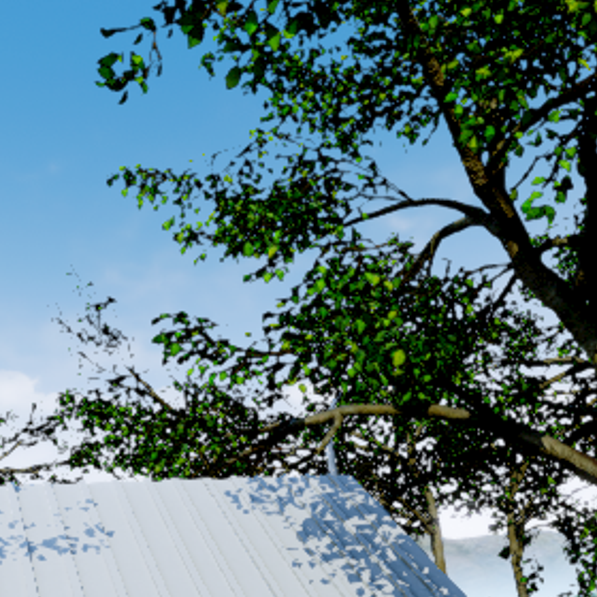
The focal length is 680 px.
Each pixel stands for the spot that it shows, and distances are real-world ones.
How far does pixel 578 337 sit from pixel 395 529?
4007 mm

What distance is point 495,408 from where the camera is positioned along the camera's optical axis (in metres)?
17.7

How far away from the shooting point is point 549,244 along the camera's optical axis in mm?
12889

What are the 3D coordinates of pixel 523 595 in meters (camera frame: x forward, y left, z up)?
(36.07, -12.62, -16.67)

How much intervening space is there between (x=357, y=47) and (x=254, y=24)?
1077cm

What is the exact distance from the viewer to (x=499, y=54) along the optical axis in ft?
29.4

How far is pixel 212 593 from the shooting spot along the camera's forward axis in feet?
26.0

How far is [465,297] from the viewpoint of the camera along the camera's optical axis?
46.2 feet

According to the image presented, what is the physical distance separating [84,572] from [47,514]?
1.30 m

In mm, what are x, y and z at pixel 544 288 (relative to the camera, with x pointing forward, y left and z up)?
(11191, -3834, 28)

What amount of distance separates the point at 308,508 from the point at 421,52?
23.5ft

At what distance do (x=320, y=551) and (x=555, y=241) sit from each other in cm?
701

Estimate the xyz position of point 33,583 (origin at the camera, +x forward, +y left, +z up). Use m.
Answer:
(7.27, 3.10, -3.29)

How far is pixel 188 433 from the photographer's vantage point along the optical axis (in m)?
15.7

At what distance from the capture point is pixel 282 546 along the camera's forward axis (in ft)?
30.1

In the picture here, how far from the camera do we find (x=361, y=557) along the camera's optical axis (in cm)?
948

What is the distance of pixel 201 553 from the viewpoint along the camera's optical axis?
867 centimetres
